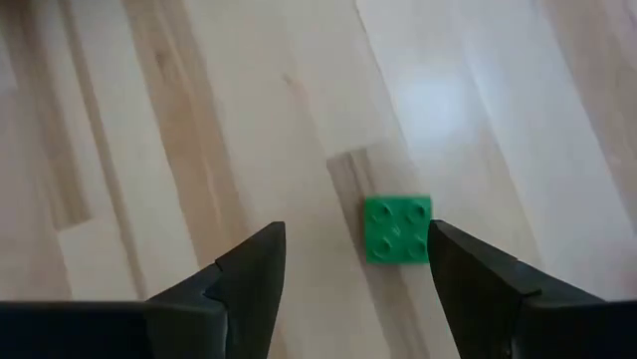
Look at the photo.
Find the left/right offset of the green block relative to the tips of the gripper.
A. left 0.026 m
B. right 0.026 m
B
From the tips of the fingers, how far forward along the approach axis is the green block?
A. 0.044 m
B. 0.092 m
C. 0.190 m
A
